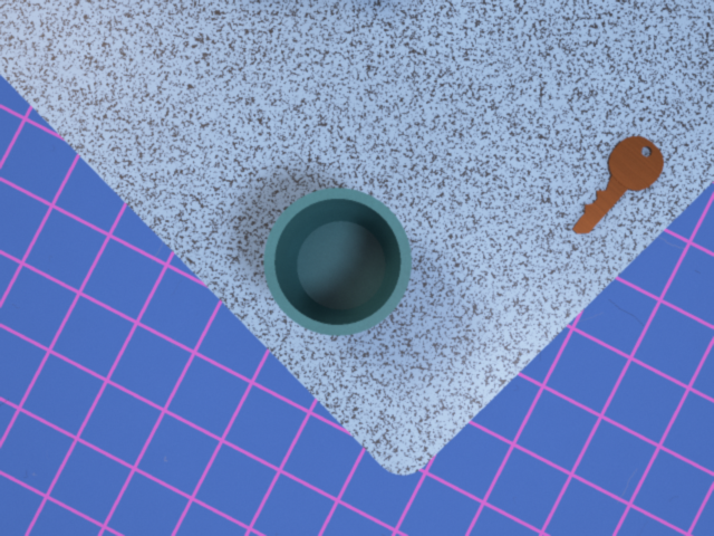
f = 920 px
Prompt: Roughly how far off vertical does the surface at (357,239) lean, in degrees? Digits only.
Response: 90

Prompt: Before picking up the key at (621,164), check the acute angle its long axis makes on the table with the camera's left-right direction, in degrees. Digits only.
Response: 48

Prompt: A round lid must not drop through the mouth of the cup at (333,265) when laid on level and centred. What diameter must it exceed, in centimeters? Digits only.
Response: 4

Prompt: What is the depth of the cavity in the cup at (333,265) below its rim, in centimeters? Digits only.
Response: 5

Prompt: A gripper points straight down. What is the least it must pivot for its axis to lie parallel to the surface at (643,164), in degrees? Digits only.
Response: 90

